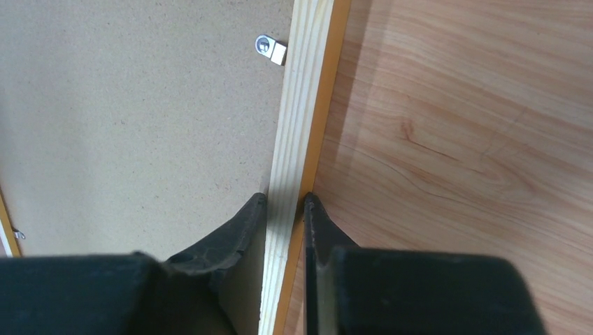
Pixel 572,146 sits 99 millimetres from the camera.
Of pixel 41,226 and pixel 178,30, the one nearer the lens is pixel 178,30.
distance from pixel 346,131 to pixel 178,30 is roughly 99 millimetres
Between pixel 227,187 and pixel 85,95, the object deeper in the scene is pixel 85,95.
